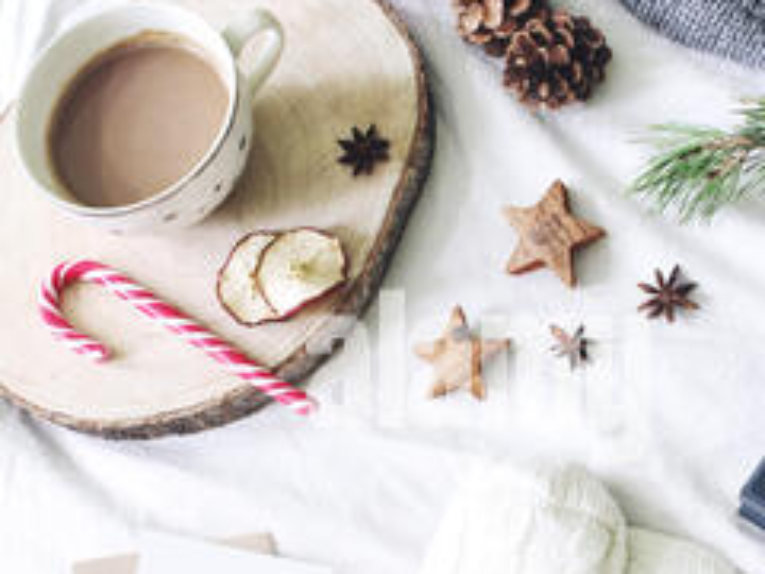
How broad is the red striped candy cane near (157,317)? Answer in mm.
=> The red striped candy cane near (157,317): about 42 mm.
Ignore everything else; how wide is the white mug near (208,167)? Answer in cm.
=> That'd be about 10.9 cm.
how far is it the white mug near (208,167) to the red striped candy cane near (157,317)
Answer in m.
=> 0.081 m
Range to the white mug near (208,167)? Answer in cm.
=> Approximately 74.3 cm.
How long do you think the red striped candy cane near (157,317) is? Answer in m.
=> Roughly 0.144 m at its longest.
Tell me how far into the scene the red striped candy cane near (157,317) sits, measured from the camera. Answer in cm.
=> I'd estimate 77.5 cm.
